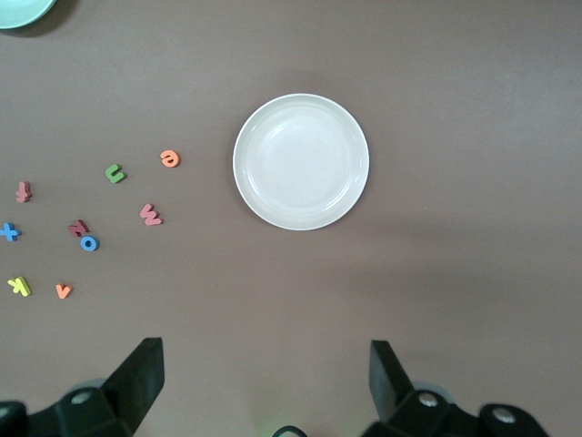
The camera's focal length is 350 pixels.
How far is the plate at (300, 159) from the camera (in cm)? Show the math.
Actual span ~ 19.9 cm
Edges: (301, 94), (301, 229)
Apparent span = 229 - 94 = 135 px
Distance from the camera = focal length * actual span / apparent span = 350 * 19.9 / 135 = 51.6 cm
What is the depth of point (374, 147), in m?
0.532
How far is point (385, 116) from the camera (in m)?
0.521
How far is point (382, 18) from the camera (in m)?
0.490
